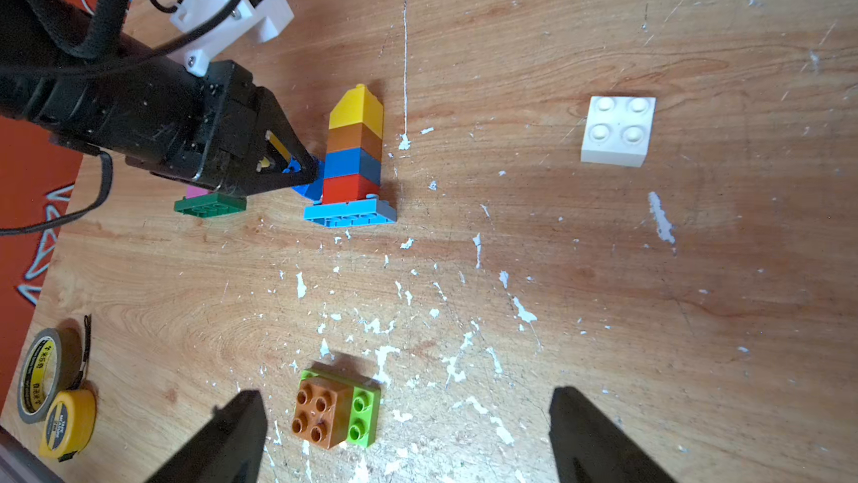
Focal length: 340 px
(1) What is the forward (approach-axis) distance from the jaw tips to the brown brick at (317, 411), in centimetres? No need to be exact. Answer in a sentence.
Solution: The approach depth from the fingertips to the brown brick at (317, 411) is about 8cm.
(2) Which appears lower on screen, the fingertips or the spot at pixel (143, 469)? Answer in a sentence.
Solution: The spot at pixel (143, 469) is lower in the camera image.
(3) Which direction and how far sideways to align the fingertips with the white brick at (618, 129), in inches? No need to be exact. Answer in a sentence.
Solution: Relative to the jaws, the side-to-side position of the white brick at (618, 129) is 5in right.
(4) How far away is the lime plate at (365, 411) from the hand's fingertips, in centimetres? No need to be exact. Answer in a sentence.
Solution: The distance separating the lime plate at (365, 411) from the fingertips is 15cm.
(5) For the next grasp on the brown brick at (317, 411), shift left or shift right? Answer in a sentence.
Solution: With the gripper as reference, the brown brick at (317, 411) sits to the left.
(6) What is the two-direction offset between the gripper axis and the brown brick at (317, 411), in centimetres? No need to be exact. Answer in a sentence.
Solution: The alignment correction needed for the brown brick at (317, 411) in the gripper frame is 6cm left and 11cm down.
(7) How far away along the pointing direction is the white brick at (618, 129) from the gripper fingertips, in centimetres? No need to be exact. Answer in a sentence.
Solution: Moving straight along its axis, the tool tip reaches the level of the white brick at (618, 129) after 13cm.
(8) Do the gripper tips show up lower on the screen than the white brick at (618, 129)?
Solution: Yes.
